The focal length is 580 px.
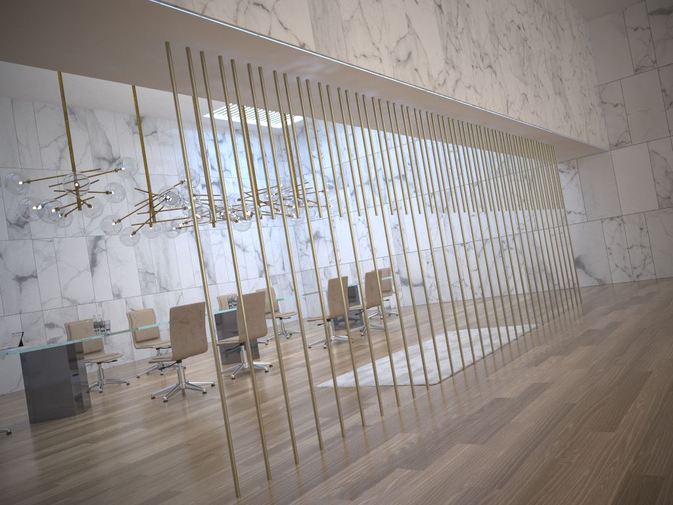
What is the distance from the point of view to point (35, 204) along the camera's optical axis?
657 cm

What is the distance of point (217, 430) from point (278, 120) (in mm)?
11195

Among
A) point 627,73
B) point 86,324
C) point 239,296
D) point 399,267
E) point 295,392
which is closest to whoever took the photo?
point 239,296

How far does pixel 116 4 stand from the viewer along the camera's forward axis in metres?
2.77

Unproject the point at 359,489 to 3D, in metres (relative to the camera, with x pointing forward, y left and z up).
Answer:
(2.89, -0.12, -1.17)

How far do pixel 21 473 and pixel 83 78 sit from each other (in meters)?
7.46

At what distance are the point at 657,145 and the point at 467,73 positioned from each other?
6534 millimetres

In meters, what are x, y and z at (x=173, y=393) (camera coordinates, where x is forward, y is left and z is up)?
(6.42, 1.80, -1.55)

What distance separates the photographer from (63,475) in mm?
4027

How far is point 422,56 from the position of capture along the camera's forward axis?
5.03 m

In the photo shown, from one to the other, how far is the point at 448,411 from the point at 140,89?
9.02 m

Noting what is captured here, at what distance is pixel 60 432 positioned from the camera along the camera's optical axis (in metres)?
5.53

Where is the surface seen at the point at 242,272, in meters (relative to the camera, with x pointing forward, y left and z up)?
(13.97, 2.26, -0.48)

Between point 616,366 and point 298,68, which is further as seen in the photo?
point 616,366

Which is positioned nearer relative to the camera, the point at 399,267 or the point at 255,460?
the point at 255,460

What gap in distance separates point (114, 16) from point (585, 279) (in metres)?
10.6

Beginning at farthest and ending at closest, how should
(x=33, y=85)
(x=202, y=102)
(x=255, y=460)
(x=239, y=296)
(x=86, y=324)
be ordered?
(x=202, y=102)
(x=33, y=85)
(x=86, y=324)
(x=255, y=460)
(x=239, y=296)

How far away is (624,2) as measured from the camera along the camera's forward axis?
1046cm

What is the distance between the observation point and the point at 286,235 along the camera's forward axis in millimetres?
3678

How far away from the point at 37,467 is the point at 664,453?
13.7 feet

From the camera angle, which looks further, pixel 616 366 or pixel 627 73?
pixel 627 73

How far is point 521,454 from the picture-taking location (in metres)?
3.01

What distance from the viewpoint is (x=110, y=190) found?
760 centimetres
